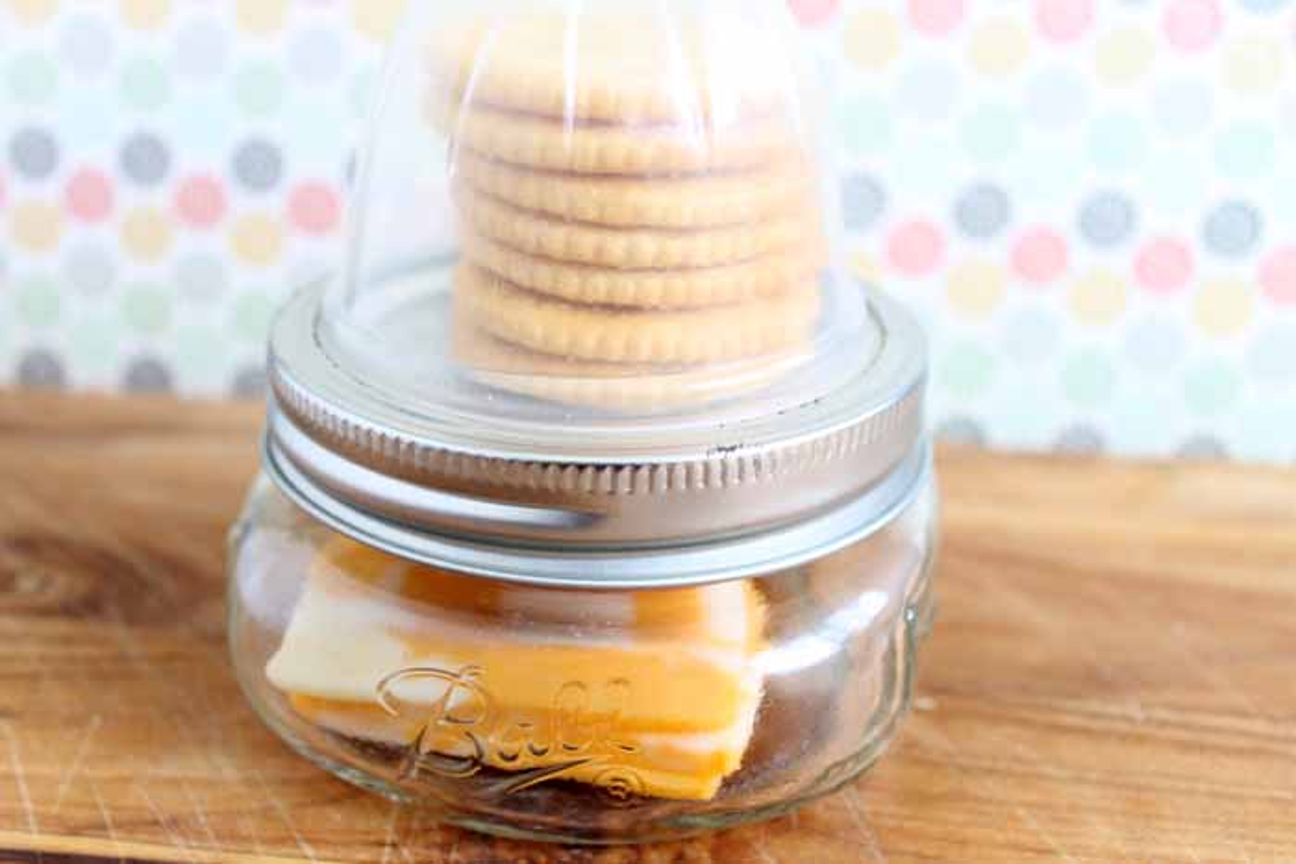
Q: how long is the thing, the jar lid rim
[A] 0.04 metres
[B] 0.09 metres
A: B
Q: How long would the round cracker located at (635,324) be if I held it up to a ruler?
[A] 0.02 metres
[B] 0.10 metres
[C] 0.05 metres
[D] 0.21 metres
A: C
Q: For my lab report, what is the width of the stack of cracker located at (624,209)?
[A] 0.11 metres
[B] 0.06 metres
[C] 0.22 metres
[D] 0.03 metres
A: B
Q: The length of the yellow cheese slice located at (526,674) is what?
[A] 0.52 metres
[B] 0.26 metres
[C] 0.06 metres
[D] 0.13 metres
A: C
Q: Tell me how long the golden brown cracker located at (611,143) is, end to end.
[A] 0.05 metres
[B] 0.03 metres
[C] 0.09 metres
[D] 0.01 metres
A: A
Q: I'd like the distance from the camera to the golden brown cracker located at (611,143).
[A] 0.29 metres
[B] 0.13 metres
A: A
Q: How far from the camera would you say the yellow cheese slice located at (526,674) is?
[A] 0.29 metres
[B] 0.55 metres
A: A
